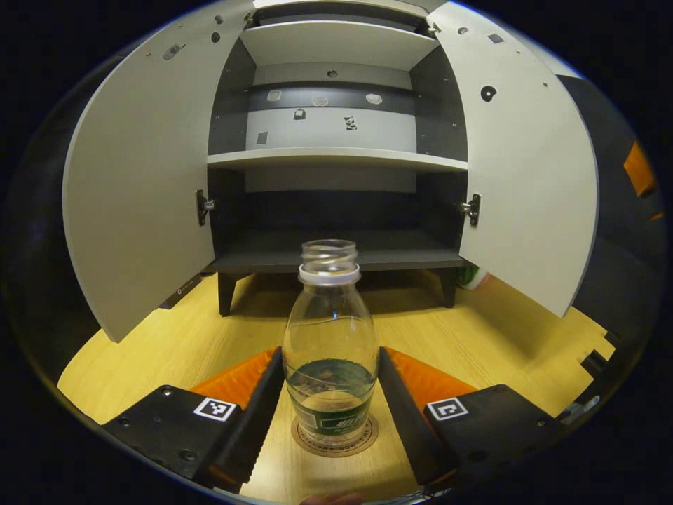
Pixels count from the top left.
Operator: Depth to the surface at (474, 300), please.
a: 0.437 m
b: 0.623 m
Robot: a: 0.437 m
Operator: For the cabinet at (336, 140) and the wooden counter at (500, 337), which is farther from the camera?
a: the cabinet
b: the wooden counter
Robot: a: the cabinet
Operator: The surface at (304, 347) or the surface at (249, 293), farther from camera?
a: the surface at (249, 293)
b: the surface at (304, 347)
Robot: a: the surface at (249, 293)
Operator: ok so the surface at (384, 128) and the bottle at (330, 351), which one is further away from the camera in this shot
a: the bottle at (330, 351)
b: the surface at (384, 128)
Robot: b: the surface at (384, 128)
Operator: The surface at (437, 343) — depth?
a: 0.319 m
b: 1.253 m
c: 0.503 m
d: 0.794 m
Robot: a: 0.319 m
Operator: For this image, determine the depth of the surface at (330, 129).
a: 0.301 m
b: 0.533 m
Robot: b: 0.533 m
